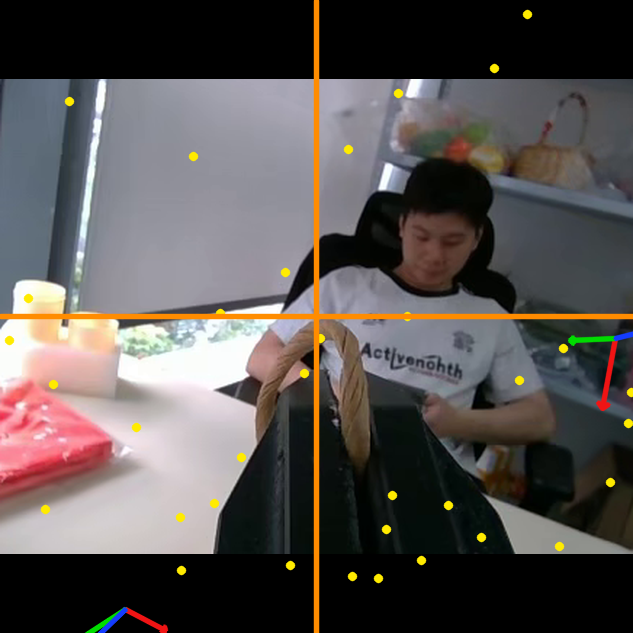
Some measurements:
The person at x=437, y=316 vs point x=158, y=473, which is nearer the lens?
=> point x=158, y=473
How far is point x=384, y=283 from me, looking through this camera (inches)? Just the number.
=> 47.0
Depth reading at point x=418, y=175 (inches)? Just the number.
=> 42.9
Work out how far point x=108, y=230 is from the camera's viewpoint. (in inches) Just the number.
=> 39.5
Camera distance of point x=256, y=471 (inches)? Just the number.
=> 2.8
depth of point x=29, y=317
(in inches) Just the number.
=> 24.6
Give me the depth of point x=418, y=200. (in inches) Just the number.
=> 42.7
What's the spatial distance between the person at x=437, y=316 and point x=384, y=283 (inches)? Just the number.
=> 5.0
